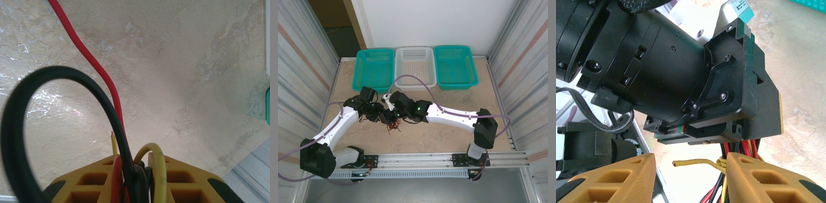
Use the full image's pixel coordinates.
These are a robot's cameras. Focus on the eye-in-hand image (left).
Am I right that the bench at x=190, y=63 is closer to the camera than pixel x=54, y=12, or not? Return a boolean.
False

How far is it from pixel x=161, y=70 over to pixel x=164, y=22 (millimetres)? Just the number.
57

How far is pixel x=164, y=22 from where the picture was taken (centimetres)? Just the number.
17.5

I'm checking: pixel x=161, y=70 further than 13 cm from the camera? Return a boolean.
True

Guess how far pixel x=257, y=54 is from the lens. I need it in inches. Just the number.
11.2

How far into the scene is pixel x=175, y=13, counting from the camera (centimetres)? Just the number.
17.5

